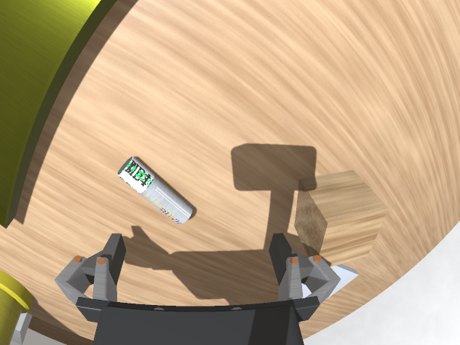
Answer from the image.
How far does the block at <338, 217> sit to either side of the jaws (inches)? Probably 3 inches to the right.
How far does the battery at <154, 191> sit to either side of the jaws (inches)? Probably 1 inch to the left.
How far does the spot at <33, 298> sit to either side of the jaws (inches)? Probably 9 inches to the left.
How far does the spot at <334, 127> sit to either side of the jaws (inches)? Probably 3 inches to the right.
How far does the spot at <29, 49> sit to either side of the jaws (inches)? Probably 4 inches to the left.
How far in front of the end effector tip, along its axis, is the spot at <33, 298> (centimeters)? 2 centimeters from the fingertips.
